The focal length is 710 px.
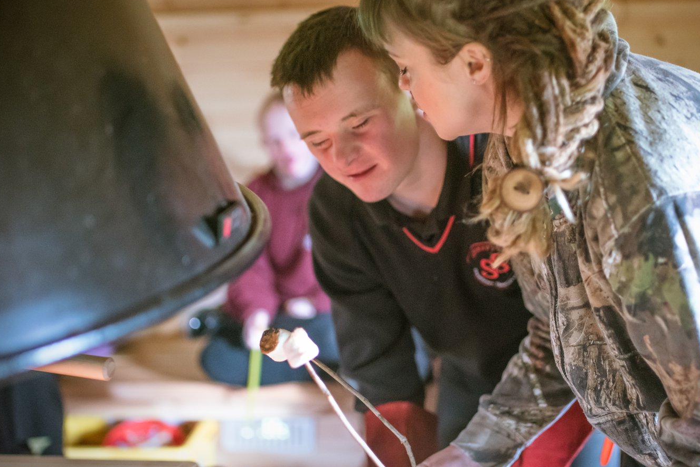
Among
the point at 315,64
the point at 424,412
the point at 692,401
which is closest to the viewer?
the point at 692,401

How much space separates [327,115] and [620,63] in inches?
20.5

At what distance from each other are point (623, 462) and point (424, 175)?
0.59m

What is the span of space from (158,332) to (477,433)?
2402 mm

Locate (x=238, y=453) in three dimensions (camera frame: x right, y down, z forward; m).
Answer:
(-0.42, 0.83, 2.73)

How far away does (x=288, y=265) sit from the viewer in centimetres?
286

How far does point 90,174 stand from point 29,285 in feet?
0.27

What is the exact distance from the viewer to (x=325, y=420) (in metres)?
2.57

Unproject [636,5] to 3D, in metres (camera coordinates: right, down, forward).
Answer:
(1.19, -0.95, 2.85)

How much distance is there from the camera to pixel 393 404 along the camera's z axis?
1414 millimetres

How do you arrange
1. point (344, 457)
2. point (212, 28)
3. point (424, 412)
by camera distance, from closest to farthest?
point (424, 412)
point (344, 457)
point (212, 28)

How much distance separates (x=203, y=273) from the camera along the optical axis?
1.77ft

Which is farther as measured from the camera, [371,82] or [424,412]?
[424,412]

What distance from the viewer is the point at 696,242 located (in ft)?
1.93

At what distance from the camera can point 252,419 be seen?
2.64 m

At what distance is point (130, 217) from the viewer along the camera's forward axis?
0.50 meters

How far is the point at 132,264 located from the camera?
49 cm

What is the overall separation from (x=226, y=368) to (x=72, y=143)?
2.32 m

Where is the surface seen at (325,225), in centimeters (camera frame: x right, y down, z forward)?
(-5, -2, 139)

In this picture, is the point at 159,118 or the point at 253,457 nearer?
the point at 159,118

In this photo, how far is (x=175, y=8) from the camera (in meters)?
3.38

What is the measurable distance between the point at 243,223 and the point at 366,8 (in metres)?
0.34

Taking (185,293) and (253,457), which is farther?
(253,457)
